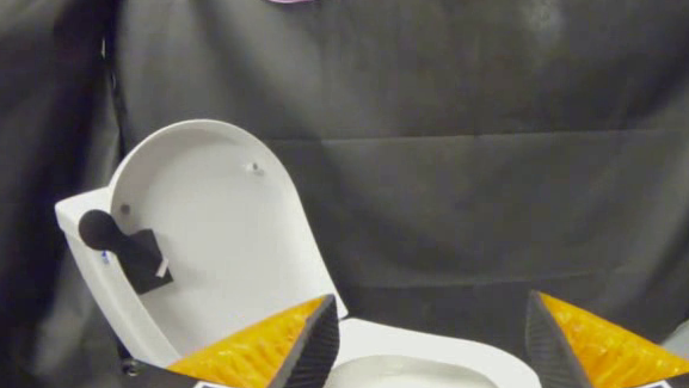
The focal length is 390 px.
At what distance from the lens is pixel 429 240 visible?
0.806 meters

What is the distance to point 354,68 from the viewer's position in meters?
0.723

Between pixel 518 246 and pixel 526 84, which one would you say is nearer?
pixel 526 84

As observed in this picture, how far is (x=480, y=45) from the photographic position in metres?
0.647

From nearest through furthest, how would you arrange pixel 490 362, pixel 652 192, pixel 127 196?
pixel 127 196 → pixel 490 362 → pixel 652 192

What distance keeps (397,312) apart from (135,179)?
0.685m

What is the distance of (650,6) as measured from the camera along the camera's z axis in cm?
51.7

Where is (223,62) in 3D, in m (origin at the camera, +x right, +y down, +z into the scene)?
(-0.272, -0.305, 0.769)

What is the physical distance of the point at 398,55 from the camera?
27.30 inches

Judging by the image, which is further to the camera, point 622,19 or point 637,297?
point 637,297

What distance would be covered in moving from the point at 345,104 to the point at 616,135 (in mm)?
571

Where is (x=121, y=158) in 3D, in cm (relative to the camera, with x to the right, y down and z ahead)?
(-50.5, -7.1, 76.8)

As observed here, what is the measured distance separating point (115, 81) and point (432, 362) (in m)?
0.905

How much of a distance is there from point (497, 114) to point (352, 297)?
569 millimetres

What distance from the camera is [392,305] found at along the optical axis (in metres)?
0.880

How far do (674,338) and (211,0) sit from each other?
157.6 centimetres

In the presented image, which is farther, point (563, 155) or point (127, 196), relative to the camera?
point (563, 155)

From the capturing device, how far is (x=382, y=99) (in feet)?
2.404

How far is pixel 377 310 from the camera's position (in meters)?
0.893

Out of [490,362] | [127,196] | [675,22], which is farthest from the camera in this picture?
[675,22]

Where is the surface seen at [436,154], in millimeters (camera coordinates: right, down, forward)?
(178, -88, 744)

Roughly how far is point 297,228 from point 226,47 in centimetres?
46.9

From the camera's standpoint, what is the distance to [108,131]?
0.749 m
